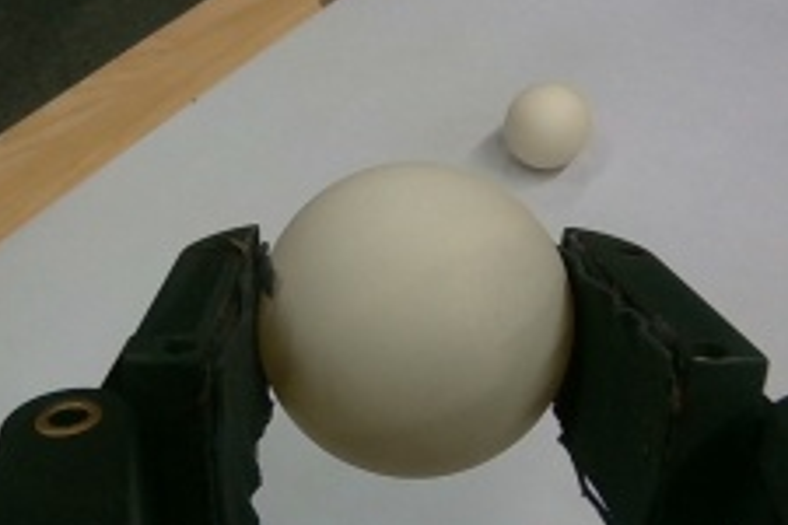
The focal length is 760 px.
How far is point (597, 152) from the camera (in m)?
0.375
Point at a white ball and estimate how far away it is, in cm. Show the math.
Position in the image: (548, 117)
Edge pixels: (506, 127), (590, 127)
Size in the image = 590 - 506 = 84 px
True size ≈ 3.8 cm
Distance from the camera = focal length × true size / size in the image = 760 × 3.8 / 84 = 34.4 cm
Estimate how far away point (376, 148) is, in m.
0.390
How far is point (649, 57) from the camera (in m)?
0.413
